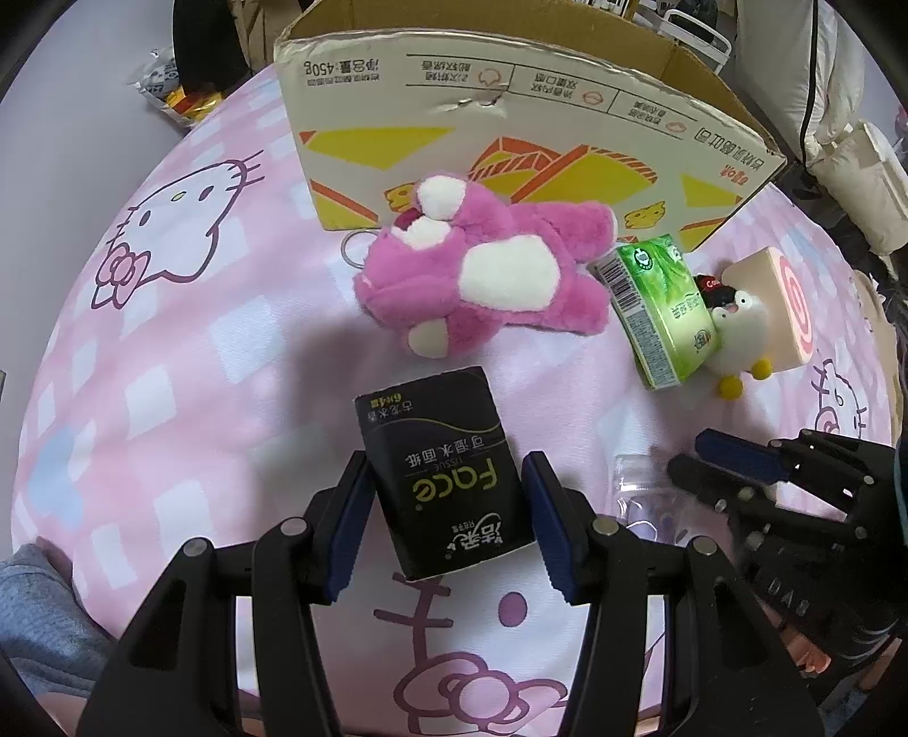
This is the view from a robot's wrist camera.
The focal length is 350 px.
Operator: Let's figure out how wide the black tissue pack is.
Robot: About 4.5cm
Operator: how far away is the Hello Kitty bedspread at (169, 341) from the camera in this shot
Robot: About 14.7cm
Operator: Judging from the image, how far is the pink plush bear at (483, 278) from the open cardboard box at (511, 114)?
Robot: About 6.8cm
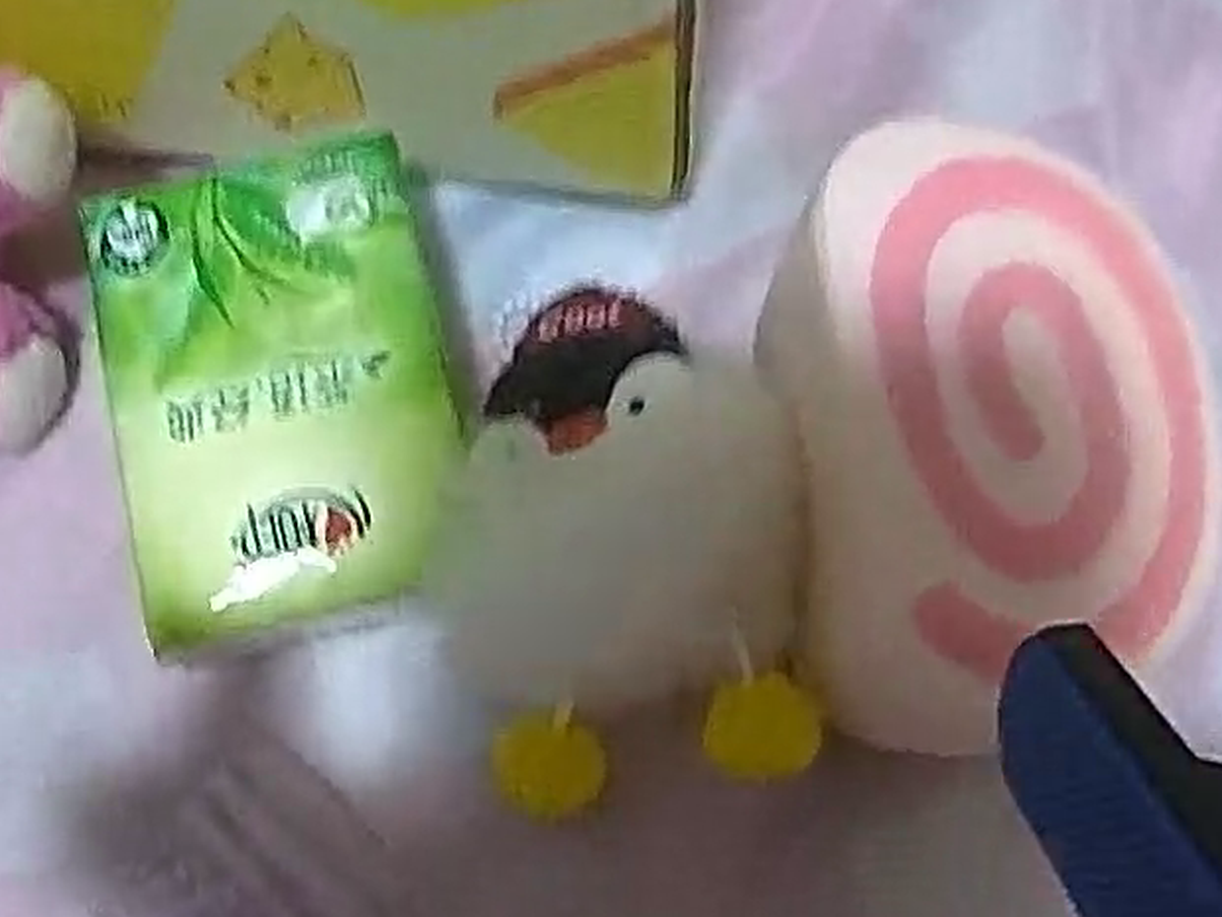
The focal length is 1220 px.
Operator: Let's figure out how wide the green tissue pack is.
Robot: About 5.3cm
Operator: how far away is the white penguin plush at (613, 533) from the camera in this shot
Robot: About 15.5cm
Operator: Judging from the image, how far is the green tissue pack at (272, 399) from the pink swirl roll plush at (1008, 436)?
Robot: About 10.1cm
